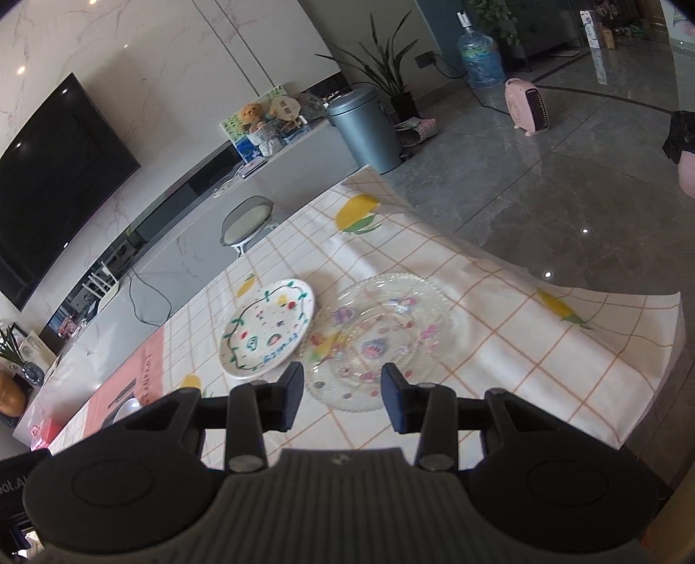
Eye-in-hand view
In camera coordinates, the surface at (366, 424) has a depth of twenty-four centimetres.
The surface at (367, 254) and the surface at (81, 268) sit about one hundred eighty-one centimetres from each other.
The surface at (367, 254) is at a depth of thirty-nine centimetres.
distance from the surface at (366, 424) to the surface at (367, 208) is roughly thirty-two centimetres
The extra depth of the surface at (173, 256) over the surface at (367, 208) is ninety-four centimetres.
